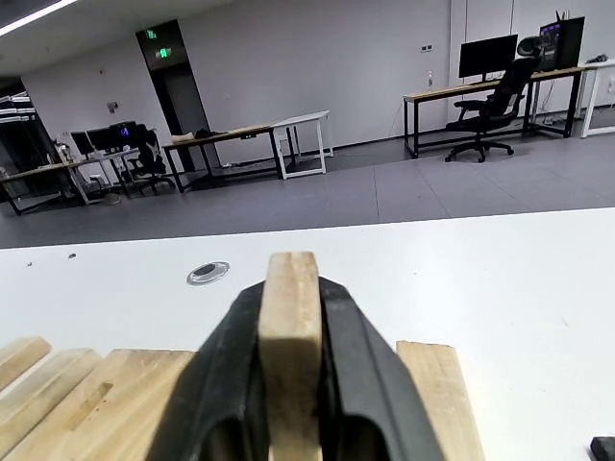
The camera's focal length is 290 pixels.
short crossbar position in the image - (292, 326)
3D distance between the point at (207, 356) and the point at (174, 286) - 29.2 cm
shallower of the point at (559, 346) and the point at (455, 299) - the point at (559, 346)
